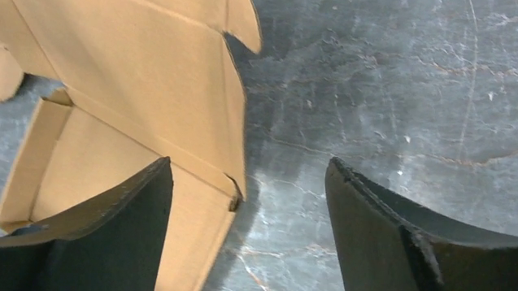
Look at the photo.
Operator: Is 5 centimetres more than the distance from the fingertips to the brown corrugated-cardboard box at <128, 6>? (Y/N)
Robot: N
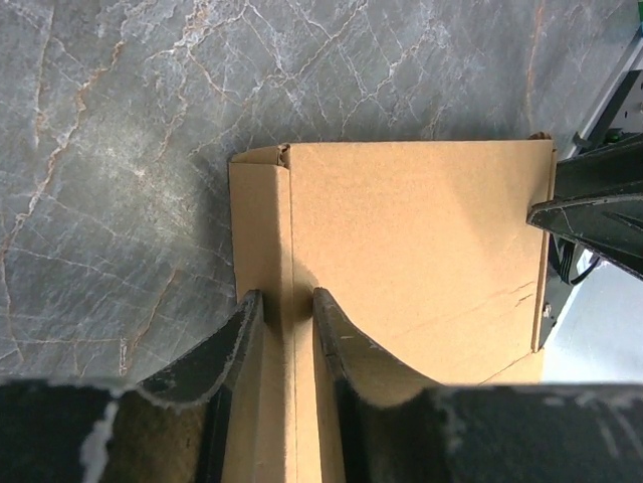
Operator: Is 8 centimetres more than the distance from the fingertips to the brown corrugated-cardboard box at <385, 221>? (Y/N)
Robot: Y
